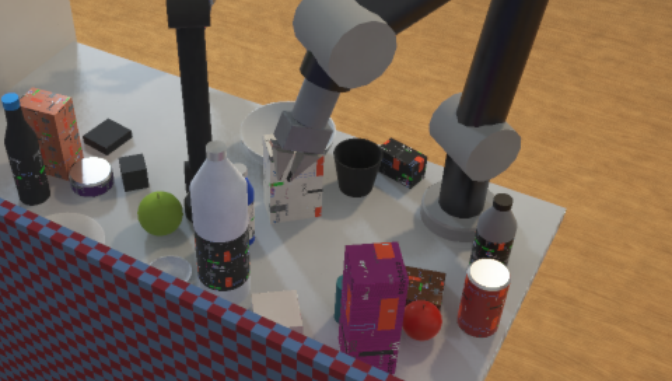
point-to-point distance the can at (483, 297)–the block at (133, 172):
2 ft
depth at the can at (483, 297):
4 ft
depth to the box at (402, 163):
5 ft
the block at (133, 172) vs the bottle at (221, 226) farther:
the block
